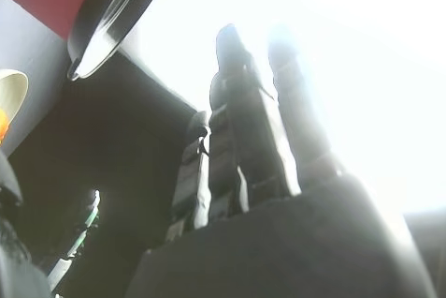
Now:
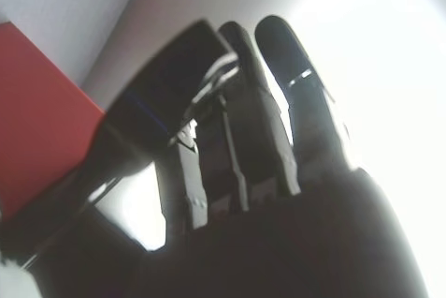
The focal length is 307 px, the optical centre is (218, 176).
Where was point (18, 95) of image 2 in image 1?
out of view
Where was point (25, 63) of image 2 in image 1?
out of view
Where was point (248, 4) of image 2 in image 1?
out of view
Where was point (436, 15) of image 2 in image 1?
out of view
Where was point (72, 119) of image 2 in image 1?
out of view
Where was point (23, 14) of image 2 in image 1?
out of view
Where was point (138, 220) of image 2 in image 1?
[170, 71]
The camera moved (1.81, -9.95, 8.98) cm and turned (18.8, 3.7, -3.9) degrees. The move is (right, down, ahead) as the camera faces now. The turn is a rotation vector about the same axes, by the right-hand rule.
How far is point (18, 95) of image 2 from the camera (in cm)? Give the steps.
In image 1: out of view, so can't triangulate
Depth ≈ 17.9 cm
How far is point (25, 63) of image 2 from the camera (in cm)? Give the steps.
In image 1: out of view, so can't triangulate
Depth ≈ 19.3 cm
